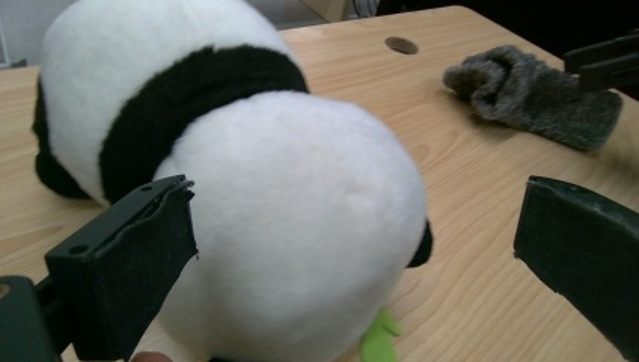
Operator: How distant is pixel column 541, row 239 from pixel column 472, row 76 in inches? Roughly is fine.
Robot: They're about 12 inches apart.
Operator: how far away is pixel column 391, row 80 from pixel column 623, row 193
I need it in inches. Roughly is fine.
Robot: It's about 10 inches.
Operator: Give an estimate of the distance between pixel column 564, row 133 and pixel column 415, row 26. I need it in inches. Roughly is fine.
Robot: roughly 11 inches
